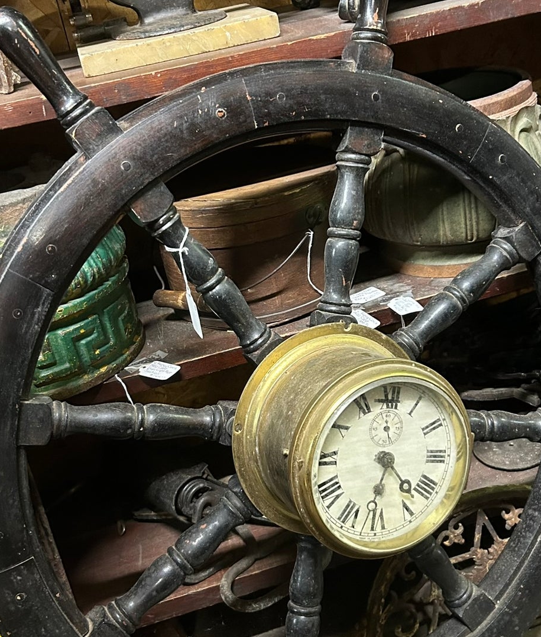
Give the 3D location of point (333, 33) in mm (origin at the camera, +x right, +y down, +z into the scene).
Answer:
(90, -403, 1315)

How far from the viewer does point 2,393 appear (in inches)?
40.7

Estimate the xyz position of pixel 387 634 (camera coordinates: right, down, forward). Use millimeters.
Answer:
(220, 593, 1666)

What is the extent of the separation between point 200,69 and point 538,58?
96cm

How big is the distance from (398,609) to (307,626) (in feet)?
1.34

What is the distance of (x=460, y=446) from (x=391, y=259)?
0.59 meters

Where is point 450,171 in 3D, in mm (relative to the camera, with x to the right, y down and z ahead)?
(244, -197, 1239)

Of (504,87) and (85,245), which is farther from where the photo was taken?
(504,87)

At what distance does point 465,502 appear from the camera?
1564mm

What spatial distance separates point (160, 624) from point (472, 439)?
33.7 inches

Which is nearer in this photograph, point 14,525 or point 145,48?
point 14,525

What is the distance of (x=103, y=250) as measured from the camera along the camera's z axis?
4.23 feet

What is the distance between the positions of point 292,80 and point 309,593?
2.20 feet

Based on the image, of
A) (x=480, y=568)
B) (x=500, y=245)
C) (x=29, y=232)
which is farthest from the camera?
(x=480, y=568)

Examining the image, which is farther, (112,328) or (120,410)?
(112,328)

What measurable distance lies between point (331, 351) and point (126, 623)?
435 millimetres

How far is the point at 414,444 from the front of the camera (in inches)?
42.9

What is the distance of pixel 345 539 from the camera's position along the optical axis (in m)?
1.05

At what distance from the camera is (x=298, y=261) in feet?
4.80

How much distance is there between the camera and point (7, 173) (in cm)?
152

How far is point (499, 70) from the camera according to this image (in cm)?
165

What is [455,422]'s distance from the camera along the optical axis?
109 cm

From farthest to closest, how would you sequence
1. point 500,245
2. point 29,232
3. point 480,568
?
point 480,568 > point 500,245 > point 29,232
